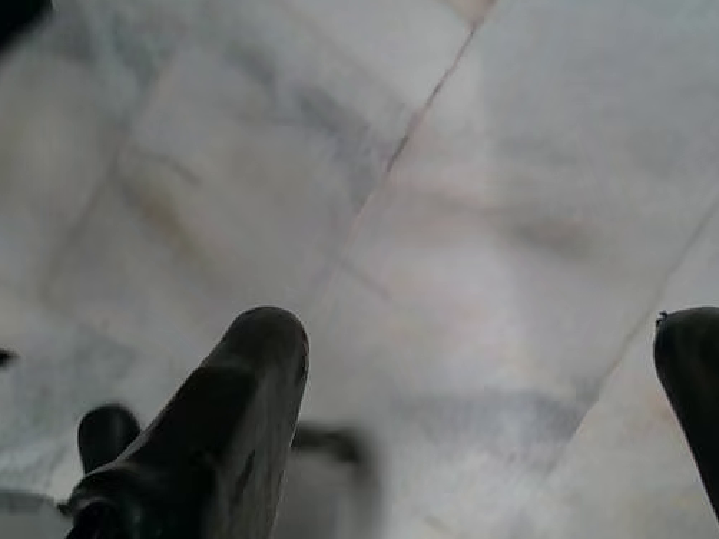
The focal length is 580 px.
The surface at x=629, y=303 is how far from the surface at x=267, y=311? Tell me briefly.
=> 59.7 cm or so.
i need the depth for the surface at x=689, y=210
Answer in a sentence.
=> I'd say 61.1 cm.
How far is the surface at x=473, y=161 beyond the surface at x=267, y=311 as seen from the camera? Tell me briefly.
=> 52.6 cm more distance.
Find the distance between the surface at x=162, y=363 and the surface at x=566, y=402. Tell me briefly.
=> Around 44.2 cm, point to point.
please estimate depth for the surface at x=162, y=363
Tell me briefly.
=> About 64.4 cm.
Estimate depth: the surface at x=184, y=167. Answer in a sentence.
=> It's 65.7 cm away.
